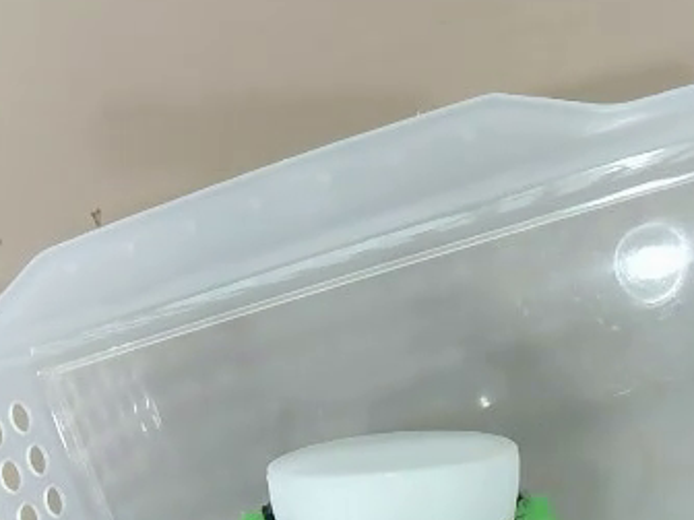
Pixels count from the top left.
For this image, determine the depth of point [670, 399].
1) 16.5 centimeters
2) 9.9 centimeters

1

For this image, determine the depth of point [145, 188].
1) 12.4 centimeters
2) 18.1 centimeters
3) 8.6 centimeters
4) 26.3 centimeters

2

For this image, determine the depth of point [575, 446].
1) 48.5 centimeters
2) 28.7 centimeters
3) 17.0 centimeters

3

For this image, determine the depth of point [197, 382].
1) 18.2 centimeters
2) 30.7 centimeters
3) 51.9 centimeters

1

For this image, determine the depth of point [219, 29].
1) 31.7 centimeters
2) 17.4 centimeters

2

